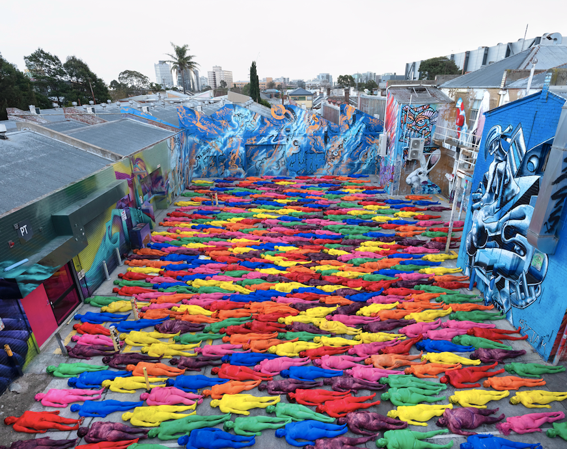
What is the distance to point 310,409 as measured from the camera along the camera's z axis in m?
8.34

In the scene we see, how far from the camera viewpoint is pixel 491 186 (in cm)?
1220

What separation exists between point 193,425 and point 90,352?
4.64 m

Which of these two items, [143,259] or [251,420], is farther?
[143,259]

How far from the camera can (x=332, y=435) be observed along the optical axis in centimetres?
769

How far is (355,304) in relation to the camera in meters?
12.4

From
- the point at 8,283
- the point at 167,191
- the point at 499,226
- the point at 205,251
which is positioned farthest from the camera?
the point at 167,191

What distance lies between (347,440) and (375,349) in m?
3.21

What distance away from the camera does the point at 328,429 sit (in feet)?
25.7

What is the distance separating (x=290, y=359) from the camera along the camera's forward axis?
988cm

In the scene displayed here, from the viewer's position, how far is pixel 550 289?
31.7ft

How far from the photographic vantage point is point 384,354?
9.88 metres

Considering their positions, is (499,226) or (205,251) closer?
(499,226)

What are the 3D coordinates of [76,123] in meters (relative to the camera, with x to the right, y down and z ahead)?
(-14.50, -7.09, 23.20)

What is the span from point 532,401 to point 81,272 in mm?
15107

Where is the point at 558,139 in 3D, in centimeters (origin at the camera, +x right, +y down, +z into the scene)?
(742, -229, 895)

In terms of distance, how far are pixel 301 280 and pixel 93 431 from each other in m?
8.50

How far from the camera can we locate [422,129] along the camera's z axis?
74.4 ft

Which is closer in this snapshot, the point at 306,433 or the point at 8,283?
the point at 306,433

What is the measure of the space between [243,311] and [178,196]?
637 inches

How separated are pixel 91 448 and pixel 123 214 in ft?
36.6

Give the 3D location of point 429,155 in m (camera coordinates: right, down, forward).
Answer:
(10.31, -4.88, 23.33)

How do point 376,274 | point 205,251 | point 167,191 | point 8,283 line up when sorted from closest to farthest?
point 8,283
point 376,274
point 205,251
point 167,191
